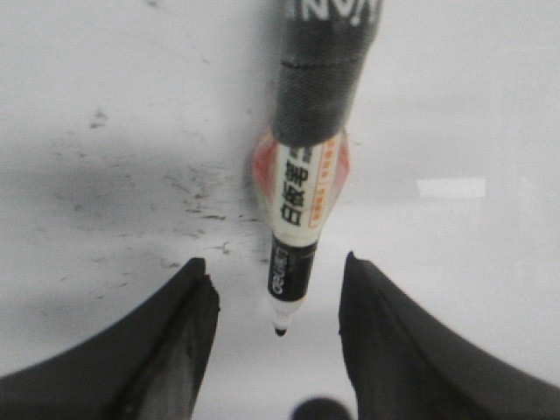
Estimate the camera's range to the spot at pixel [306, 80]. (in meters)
0.09m

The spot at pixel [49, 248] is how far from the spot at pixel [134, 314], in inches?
4in

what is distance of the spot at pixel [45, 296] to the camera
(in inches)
7in

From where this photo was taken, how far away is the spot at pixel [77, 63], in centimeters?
12cm

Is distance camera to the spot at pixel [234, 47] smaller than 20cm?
yes

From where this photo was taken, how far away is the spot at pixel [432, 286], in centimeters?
18cm

